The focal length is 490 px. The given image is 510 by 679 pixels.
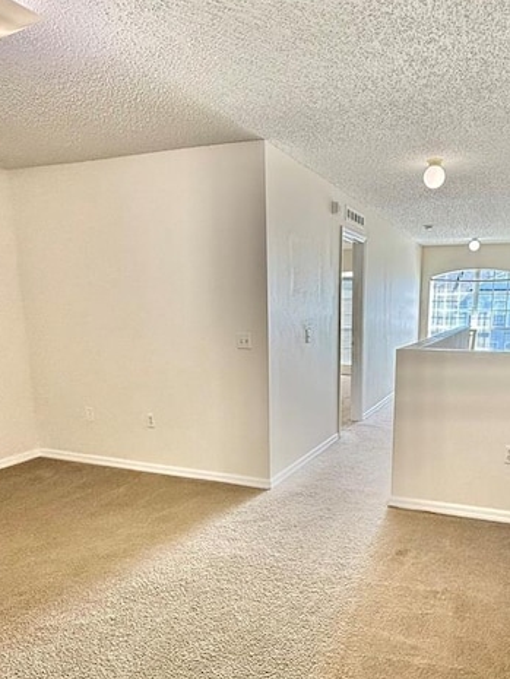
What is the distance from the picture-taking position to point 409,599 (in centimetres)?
209

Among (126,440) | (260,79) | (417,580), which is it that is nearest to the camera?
(417,580)

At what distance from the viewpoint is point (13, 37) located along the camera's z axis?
242 centimetres

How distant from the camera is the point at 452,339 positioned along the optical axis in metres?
5.06

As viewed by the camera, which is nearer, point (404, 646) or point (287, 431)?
point (404, 646)

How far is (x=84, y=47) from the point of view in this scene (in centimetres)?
247

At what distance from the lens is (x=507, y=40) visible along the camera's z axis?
215 cm

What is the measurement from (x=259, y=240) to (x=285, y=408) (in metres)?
1.28

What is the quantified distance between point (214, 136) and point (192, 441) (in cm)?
221

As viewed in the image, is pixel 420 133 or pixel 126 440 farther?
pixel 126 440

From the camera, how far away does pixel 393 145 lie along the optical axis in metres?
3.57

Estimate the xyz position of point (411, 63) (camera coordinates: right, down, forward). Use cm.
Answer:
(74, -124, 240)

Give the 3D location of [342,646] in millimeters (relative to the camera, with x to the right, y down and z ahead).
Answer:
(358, 1258, 1803)

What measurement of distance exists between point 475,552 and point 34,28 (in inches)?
127

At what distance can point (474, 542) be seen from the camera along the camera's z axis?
2613 millimetres

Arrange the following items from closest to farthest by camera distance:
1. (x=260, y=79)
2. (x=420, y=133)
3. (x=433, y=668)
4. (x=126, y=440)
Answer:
(x=433, y=668), (x=260, y=79), (x=420, y=133), (x=126, y=440)

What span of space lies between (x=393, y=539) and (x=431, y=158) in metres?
2.84

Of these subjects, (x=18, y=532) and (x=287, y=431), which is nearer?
(x=18, y=532)

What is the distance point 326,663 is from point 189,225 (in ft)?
10.1

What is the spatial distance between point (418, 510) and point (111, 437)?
8.73 feet

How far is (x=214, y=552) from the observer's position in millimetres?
2676

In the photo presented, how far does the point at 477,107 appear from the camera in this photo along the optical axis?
9.40 ft

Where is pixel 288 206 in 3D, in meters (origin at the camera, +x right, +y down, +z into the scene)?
(0.29, -0.97, 3.93)
